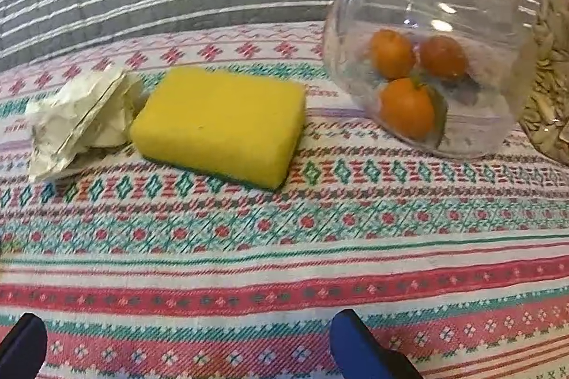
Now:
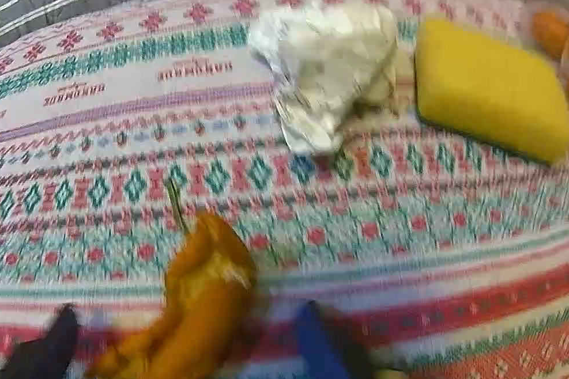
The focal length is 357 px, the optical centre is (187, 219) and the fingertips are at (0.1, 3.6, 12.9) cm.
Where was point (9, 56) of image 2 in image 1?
out of view
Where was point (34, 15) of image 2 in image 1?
out of view
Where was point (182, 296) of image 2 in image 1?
out of view
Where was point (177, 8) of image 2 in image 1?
[34, 76]
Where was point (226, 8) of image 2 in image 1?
[60, 75]
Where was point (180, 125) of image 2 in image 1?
[2, 164]
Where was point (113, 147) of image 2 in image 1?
out of view
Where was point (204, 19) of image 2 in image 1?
[44, 85]
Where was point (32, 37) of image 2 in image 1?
out of view
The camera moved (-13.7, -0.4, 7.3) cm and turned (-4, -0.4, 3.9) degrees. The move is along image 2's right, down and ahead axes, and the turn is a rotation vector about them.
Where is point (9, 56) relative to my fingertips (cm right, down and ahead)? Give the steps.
Match in image 1: out of view, so can't triangulate
Depth: about 21.9 cm
Right of the camera: about -13.1 cm
Down from the camera: about -12.0 cm
From the fingertips = (right, down, depth) - fingertips = (-13.1, -12.0, 21.9) - (0.1, 3.6, 12.9) = (-13.2, -15.6, 9.0) cm
Would closing now pinch that exact spot? no
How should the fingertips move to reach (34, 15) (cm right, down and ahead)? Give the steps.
Match in image 1: out of view, so can't triangulate
Depth: about 23.2 cm
Right of the camera: about -12.2 cm
Down from the camera: about -16.3 cm
From the fingertips = (right, down, depth) - fingertips = (-12.2, -16.3, 23.2) - (0.1, 3.6, 12.9) = (-12.3, -19.9, 10.3) cm
Would closing now pinch that exact spot? no
